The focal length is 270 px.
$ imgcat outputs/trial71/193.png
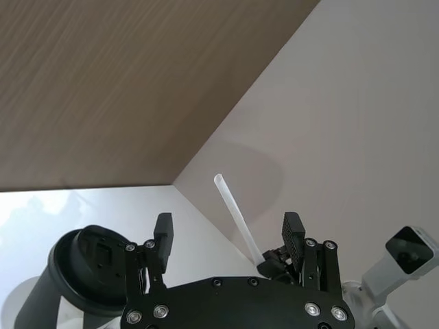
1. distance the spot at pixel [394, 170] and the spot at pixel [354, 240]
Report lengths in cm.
20.1 cm
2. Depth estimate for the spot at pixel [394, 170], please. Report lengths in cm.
63.9 cm
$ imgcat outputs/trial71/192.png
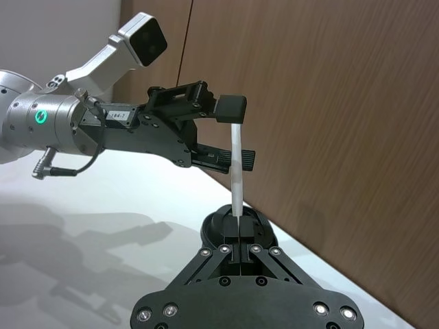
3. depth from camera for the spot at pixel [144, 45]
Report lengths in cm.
29.7 cm
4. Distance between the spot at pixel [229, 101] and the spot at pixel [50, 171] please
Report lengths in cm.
18.3 cm
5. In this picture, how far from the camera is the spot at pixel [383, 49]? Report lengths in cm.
35.5 cm
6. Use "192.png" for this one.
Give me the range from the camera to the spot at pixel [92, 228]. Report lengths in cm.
39.3 cm
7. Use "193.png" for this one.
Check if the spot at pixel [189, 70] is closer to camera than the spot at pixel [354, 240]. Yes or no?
yes
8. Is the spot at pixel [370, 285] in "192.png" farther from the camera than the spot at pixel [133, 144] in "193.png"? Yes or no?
no
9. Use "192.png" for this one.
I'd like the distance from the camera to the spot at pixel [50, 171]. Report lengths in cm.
25.2 cm
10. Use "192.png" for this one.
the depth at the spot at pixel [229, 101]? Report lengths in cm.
19.8 cm
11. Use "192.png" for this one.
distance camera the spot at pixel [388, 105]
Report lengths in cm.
36.1 cm
